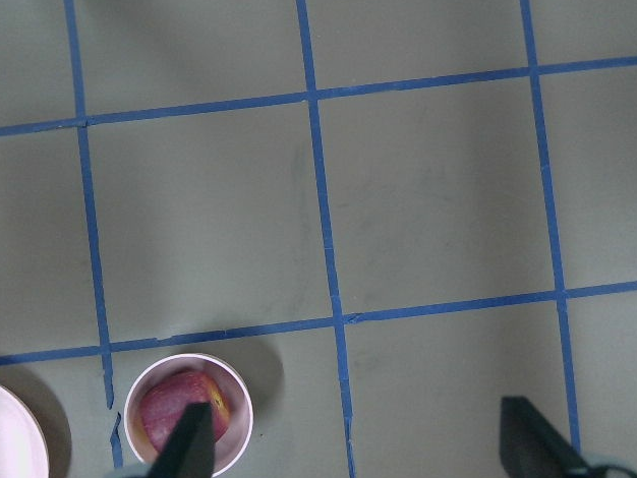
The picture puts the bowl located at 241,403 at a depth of 48.3cm.
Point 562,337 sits 49.6cm from the camera.
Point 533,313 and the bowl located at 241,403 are 31.8cm apart.
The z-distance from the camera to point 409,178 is 49.6cm.
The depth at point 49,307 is 49.0cm.
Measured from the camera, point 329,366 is 49.4cm away.
